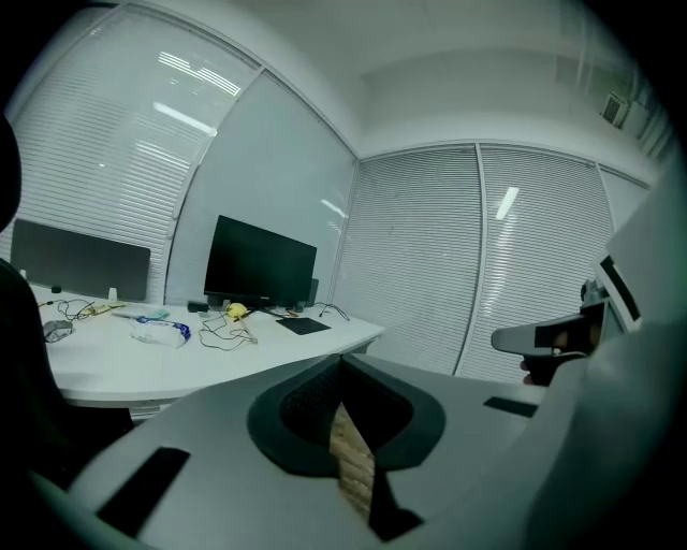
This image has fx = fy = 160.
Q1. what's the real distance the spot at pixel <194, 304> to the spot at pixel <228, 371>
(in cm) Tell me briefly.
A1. approx 38.4 cm

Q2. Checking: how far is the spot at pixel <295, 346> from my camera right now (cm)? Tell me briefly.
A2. Its depth is about 58.6 cm.

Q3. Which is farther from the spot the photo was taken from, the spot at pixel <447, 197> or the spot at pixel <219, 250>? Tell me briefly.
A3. I think the spot at pixel <447, 197>.

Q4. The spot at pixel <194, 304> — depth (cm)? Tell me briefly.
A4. 52.1 cm or so.

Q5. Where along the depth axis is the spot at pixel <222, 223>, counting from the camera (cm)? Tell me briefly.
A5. Somewhere near 60.4 cm.

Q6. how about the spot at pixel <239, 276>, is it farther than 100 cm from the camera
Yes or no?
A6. No

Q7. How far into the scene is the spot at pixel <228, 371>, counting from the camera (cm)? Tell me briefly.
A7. 32.8 cm from the camera.

